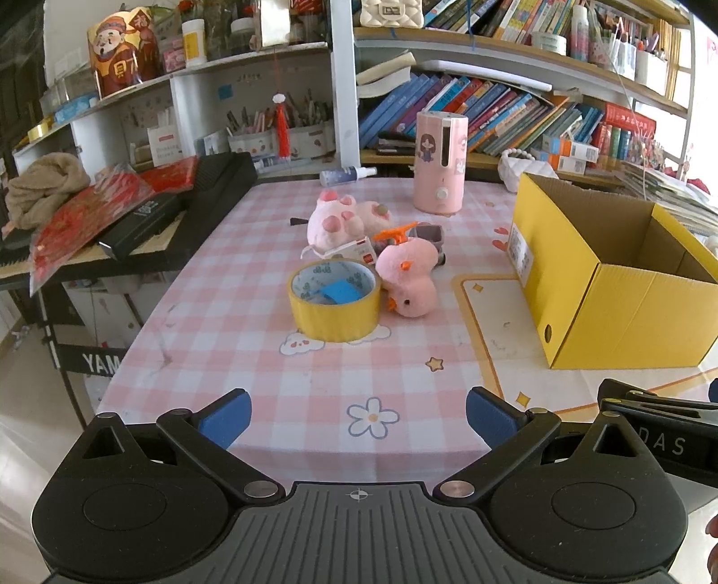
Input: Depth estimate for pixel 203,395, please. Report lengths in cm. Return JSON.
Output: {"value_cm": 27.2}
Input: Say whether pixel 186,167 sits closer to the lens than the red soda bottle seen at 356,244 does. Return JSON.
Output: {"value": null}
Input: What depth does the camera see the small white box seen at 354,249 at? Report lengths in cm. Return JSON.
Output: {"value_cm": 37.7}
Input: Which is closer to where the photo was taken from, pixel 297,429 or pixel 284,171? Return JSON.
Output: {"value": "pixel 297,429"}
